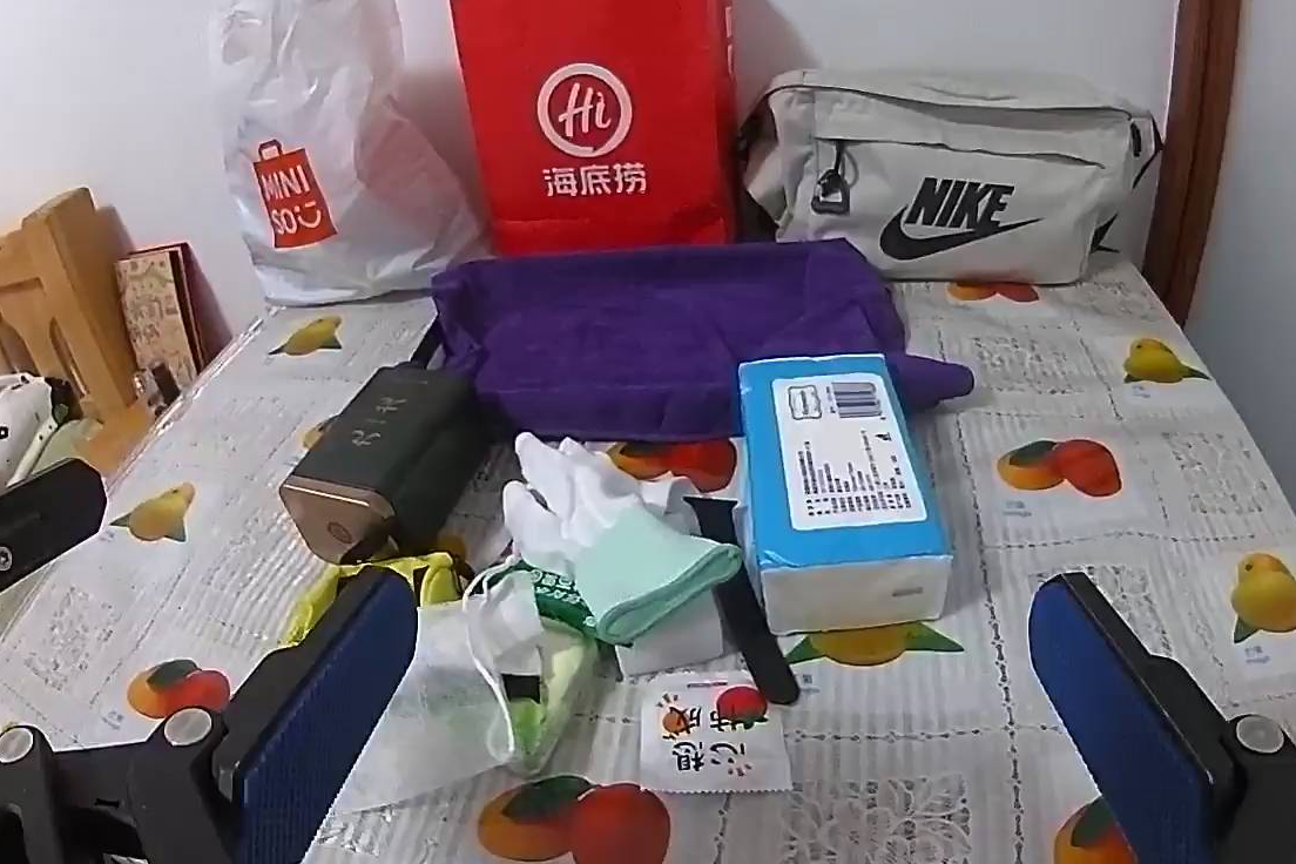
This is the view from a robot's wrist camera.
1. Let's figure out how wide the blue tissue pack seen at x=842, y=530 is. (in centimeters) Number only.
9
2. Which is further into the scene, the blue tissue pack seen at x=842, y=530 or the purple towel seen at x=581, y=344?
purple towel
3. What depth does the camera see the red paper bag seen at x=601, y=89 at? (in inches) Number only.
23
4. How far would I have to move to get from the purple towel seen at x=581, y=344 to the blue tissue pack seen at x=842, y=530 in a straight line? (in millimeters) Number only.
305
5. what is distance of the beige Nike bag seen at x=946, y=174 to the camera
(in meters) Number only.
0.57
